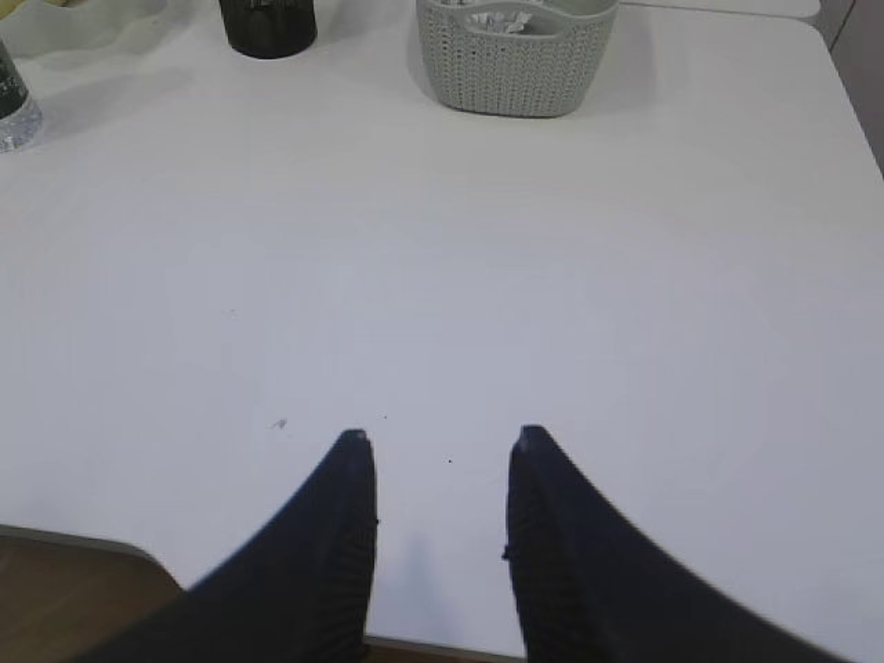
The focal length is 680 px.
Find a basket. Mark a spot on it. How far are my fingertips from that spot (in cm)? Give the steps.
Where the fingertips would meet: at (437, 446), depth ≈ 12.1 cm
Basket: at (518, 62), depth ≈ 49.6 cm
Ahead = object depth − fingertip depth = 49.6 − 12.1 = 37.5 cm
Right of the fingertips ≈ 5.5 cm
Down from the fingertips ≈ -20.2 cm
Straight-line distance = √(ahead² + right² + down²) = √(37.5² + 5.5² + (-20.2)²) = 42.9 cm
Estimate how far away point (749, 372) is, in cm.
39.4
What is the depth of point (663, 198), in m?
0.488
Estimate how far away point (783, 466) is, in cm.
35.7
